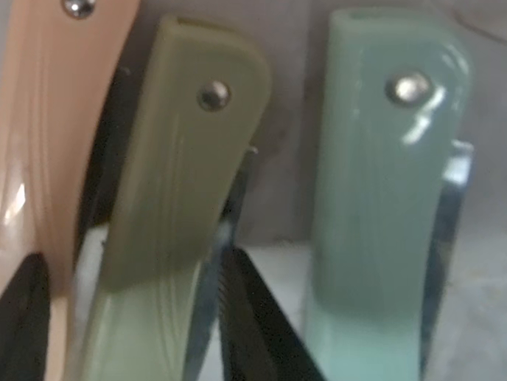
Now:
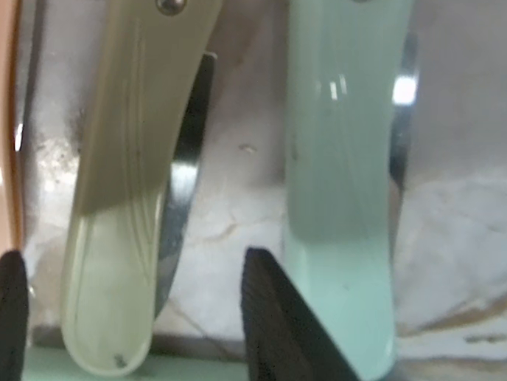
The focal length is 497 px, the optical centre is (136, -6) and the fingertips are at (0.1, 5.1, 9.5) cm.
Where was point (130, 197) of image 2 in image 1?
[158, 296]
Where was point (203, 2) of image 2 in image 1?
[249, 99]
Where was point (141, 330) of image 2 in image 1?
out of view
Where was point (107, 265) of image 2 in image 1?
[130, 368]
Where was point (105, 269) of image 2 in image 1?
[128, 372]
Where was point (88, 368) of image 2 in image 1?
out of view
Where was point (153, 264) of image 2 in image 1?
[179, 367]
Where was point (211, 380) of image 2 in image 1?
out of view
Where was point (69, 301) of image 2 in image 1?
out of view
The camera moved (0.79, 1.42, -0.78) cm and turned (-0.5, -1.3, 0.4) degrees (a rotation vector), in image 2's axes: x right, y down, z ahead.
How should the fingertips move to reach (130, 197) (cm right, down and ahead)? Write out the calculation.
Same point in image 1: (158, 296)
Lens distortion: small
With the camera's turn undone = (158, 296) rotated by (0.5, 1.3, -0.4) degrees = (171, 290)
Parallax in y = 290 - 197 = 93 px
Pixels from centre = 290 - (-6) = 296 px
Depth = (focal length * move down - pixels from centre * move ahead) / parallax = (497 * 1.42 - 296 * (-0.78)) / 93 = (705.74 - (-230.88)) / 93 = 936.62 / 93 = 10.1 cm
Right of the camera ≈ -0.1 cm
Down from the camera ≈ 3.8 cm
Offset = (right, down, depth) - fingertips = (-0.1, 3.8, 10.1) - (0.1, 5.1, 9.5) = (-0.2, -1.3, 0.6) cm
Between the fingers? maybe
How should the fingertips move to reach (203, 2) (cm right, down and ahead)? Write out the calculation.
Same point in image 1: (249, 99)
Lens distortion: small
With the camera's turn undone = (249, 99) rotated by (0.5, 1.3, -0.4) degrees = (261, 94)
Parallax in y = 94 - 2 = 92 px
Pixels from centre = 94 - (-6) = 100 px
Depth = (focal length * move down - pixels from centre * move ahead) / parallax = (497 * 1.42 - 100 * (-0.78)) / 92 = (705.74 - (-78)) / 92 = 783.74 / 92 = 8.5 cm
Right of the camera = (x - centre x) * depth / focal length = (203 - 136) * 8.5 / 497 = 1.1 cm
Down from the camera = (y - centre y) * depth / focal length = (2 - (-6)) * 8.5 / 497 = 0.1 cm
Offset = (right, down, depth) - fingertips = (1.1, 0.1, 8.5) - (0.1, 5.1, 9.5) = (1.0, -5.0, -1.0) cm
Between the fingers? no
